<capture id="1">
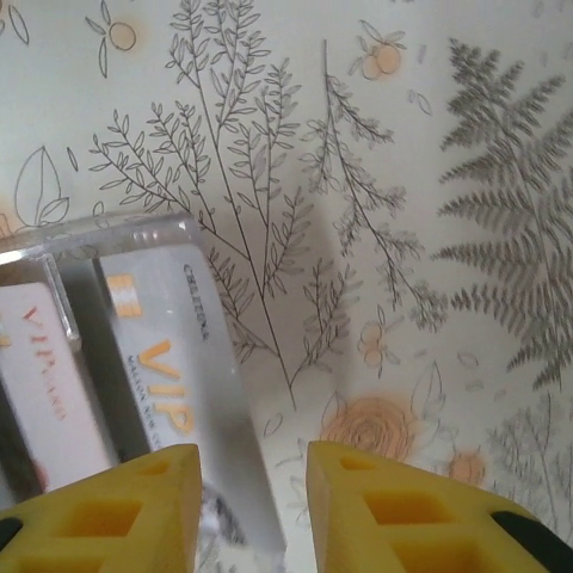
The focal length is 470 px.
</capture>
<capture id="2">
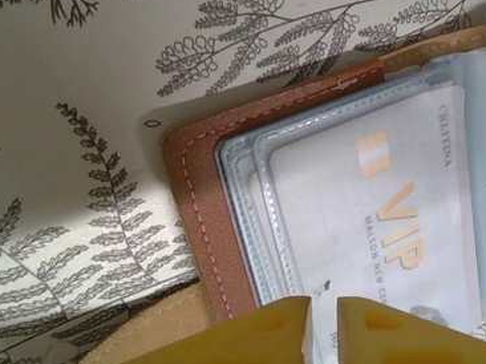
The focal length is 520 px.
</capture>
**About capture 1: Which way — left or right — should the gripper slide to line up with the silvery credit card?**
left

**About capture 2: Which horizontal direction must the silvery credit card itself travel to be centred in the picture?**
left

